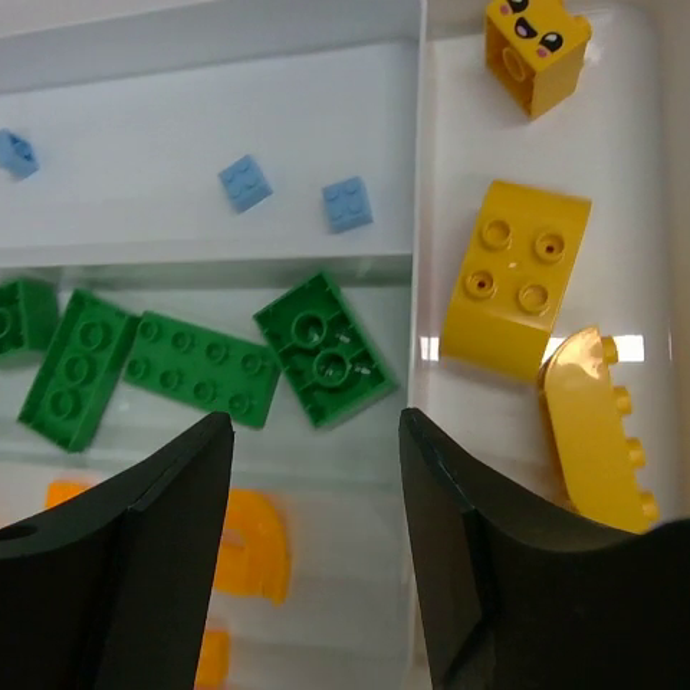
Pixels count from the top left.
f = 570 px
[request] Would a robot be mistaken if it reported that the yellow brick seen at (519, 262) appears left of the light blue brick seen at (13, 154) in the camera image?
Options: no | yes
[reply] yes
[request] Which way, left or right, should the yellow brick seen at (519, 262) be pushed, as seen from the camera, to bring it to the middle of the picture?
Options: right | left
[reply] left
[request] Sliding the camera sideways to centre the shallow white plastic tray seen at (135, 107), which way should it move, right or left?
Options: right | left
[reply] left
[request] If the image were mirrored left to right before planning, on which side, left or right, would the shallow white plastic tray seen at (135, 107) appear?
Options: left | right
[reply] right
